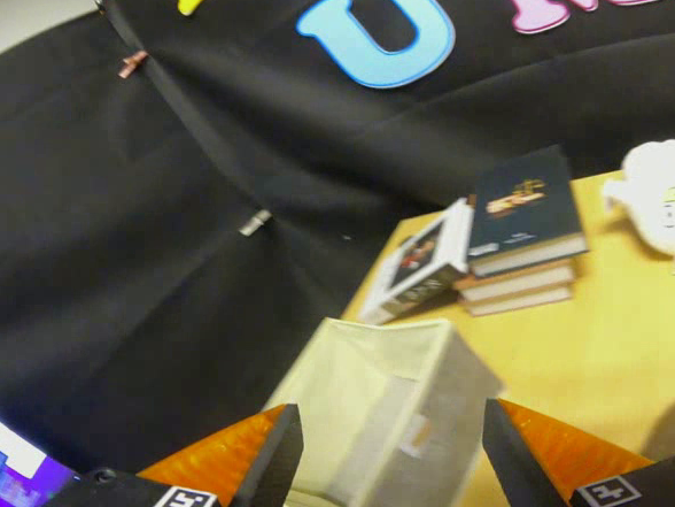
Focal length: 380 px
Tell me the distance between the camera and point <651, 285>.

35.9 cm

How far is it from point <630, 64> over to point <300, 207>?

97.0 cm

Which is nearer to us in this shot, point <425, 442> or point <196, 411>?

point <425, 442>

